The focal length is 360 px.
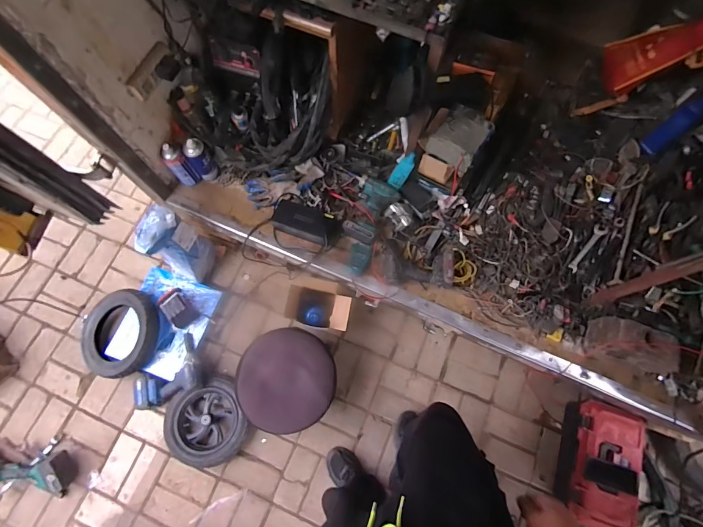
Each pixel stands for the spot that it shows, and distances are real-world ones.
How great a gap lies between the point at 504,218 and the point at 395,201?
1.178 feet

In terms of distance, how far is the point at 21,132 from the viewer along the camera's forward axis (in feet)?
5.261

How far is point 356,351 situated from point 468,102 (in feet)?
3.055

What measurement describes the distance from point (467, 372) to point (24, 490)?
5.174 ft

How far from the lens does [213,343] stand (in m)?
1.418

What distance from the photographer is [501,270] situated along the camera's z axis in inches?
43.81

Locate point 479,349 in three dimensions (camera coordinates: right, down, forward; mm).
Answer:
(482, 323, 1352)

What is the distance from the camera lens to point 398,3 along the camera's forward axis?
75.1cm

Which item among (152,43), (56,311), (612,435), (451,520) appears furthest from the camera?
(56,311)

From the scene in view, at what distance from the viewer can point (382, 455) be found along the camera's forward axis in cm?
124.8

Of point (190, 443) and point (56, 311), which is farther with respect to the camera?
point (56, 311)

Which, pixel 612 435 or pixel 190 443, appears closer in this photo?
pixel 612 435

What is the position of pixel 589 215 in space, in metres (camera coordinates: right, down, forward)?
(0.743, -0.151, 1.119)

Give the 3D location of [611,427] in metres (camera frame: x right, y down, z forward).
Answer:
(0.810, 0.512, 1.116)

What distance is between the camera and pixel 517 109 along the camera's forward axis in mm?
1264

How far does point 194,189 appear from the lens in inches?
47.75

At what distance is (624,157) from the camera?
3.789 ft

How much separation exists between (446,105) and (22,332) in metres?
1.725

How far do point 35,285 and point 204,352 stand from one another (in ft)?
2.507

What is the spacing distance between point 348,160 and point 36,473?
1.432 m

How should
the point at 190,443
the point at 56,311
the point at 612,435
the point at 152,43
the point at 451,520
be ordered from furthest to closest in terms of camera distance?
the point at 56,311 → the point at 190,443 → the point at 612,435 → the point at 152,43 → the point at 451,520

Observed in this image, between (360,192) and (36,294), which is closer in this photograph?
(360,192)

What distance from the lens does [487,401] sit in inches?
51.41
